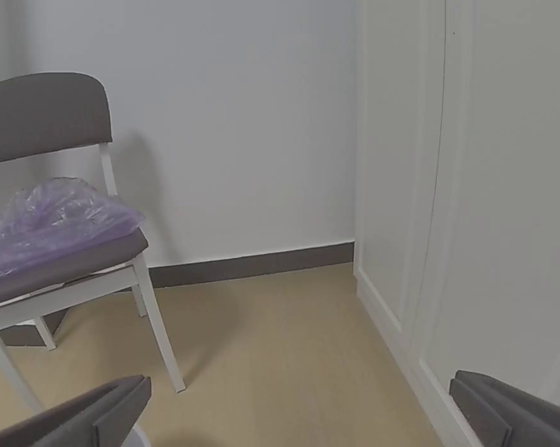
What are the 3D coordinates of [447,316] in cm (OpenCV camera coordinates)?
(30.0, 16.9, 53.6)

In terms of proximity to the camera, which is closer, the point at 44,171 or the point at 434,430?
the point at 434,430

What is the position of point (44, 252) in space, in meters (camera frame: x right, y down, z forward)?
(-0.436, 0.055, 0.534)

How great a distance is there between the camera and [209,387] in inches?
31.16

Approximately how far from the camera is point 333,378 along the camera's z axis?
0.793m

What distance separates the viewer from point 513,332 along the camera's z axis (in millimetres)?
373

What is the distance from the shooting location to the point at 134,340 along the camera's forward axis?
0.953m

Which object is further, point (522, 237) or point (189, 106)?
point (189, 106)

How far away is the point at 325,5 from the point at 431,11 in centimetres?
58.1

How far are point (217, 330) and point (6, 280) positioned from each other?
24.59 inches

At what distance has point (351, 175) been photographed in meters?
1.155

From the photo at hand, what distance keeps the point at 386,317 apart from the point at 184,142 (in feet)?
2.643

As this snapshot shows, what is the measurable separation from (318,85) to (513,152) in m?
0.778

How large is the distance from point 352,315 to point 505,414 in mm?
993

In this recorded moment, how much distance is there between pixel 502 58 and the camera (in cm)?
33.5

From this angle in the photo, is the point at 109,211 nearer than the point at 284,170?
Yes

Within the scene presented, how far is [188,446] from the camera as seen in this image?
2.094ft

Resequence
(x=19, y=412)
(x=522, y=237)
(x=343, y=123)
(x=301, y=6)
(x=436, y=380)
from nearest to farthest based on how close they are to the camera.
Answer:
(x=522, y=237)
(x=436, y=380)
(x=19, y=412)
(x=301, y=6)
(x=343, y=123)

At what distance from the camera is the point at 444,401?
54.4 centimetres

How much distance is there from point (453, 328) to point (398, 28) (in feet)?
1.912

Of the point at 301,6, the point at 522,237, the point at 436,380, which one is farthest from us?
the point at 301,6

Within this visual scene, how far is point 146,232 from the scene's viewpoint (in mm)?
1121

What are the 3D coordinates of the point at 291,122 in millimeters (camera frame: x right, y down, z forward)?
(37, -333, 1051)
